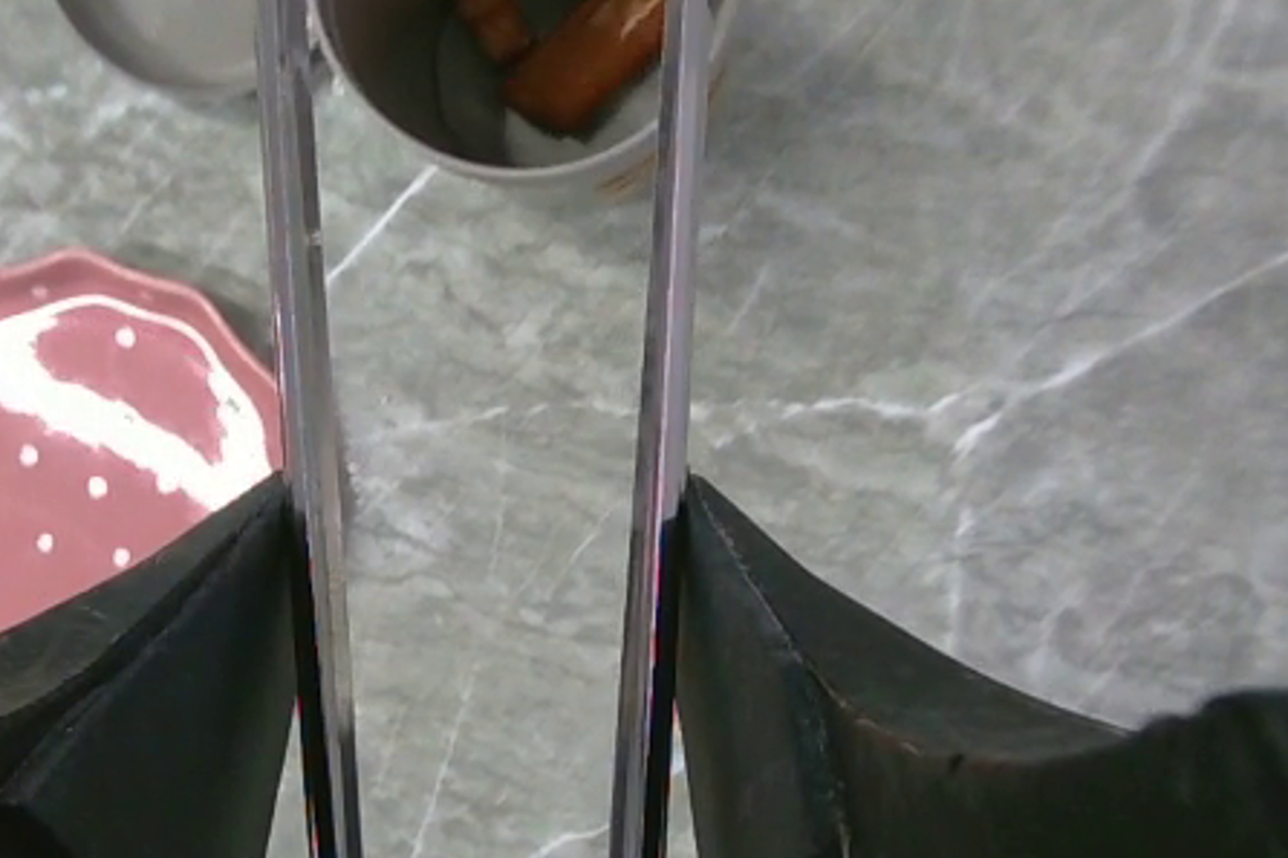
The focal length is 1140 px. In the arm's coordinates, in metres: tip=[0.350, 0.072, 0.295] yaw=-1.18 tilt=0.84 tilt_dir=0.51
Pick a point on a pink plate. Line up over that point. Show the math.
Pink plate: pixel (73, 405)
Spot straight below the gripper: (625, 367)
Error right in the image ≈ -0.218 m
Error up in the image ≈ -0.015 m
Image right, in the arm's axes = (cos(yaw), sin(yaw)) = (cos(-1.18), sin(-1.18)) = (0.381, -0.925)
Image up, in the arm's axes = (-sin(yaw), cos(yaw)) = (0.925, 0.381)
Move = error right * image right + error up * image up = -0.218 * (0.381, -0.925) + (-0.015) * (0.925, 0.381) = (-0.097, 0.196) m
New position = tip + move = (0.350, 0.072) + (-0.097, 0.196) = (0.253, 0.268) m
Length of the move = sqrt((-0.097)^2 + 0.196^2) = 0.219 m
Lined up before moving (within 0.02 m)? 0.219 >= 0.02, so no
